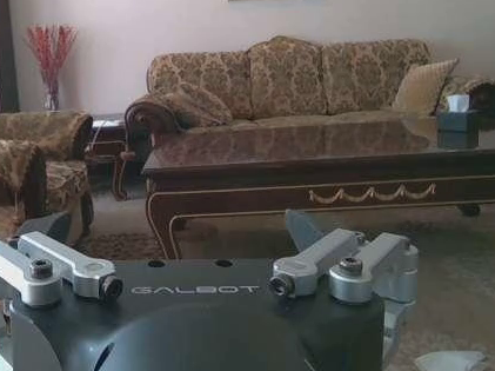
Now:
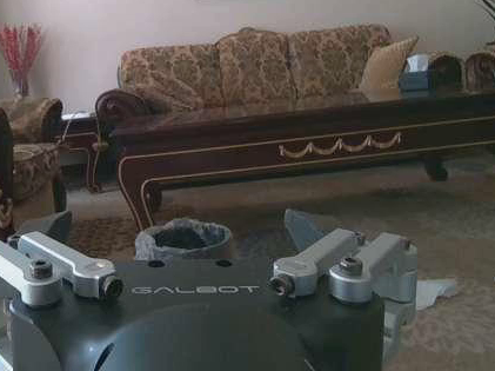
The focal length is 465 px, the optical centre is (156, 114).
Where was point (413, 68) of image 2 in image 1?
[452, 109]
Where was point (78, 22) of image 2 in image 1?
[109, 23]
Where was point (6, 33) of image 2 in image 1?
[38, 33]
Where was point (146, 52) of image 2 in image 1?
[176, 58]
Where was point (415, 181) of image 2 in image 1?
[445, 216]
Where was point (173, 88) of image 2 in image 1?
[202, 101]
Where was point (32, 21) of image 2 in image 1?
[64, 21]
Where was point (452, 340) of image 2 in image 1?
out of view
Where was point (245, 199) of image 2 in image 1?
[269, 221]
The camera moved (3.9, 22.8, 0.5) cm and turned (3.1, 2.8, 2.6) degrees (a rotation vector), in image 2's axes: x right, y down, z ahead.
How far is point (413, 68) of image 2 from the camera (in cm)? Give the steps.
Same point in image 1: (452, 109)
Lens distortion: small
With the camera's turn undone = (452, 109) rotated by (-3.1, -2.8, -2.6) degrees = (421, 121)
Disparity in y = 121 - 68 = 53 px
Pixels from centre = 121 - 114 = 7 px
Depth = (focal length * move down - pixels from centre * move ahead) / disparity = (465 * 22.8 - 7 * 0.5) / 53 = (10602 - 3.5) / 53 = 10598.5 / 53 = 200.0 cm
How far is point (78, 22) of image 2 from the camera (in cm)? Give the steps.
Same point in image 1: (109, 23)
Lens distortion: small
With the camera's turn undone = (109, 23) rotated by (-3.1, -2.8, -2.6) degrees = (83, 51)
Disparity in y = 51 - 22 = 29 px
Pixels from centre = 51 - 114 = -63 px
Depth = (focal length * move down - pixels from centre * move ahead) / disparity = (465 * 22.8 - (-63) * 0.5) / 29 = (10602 - (-31.5)) / 29 = 10633.5 / 29 = 366.7 cm
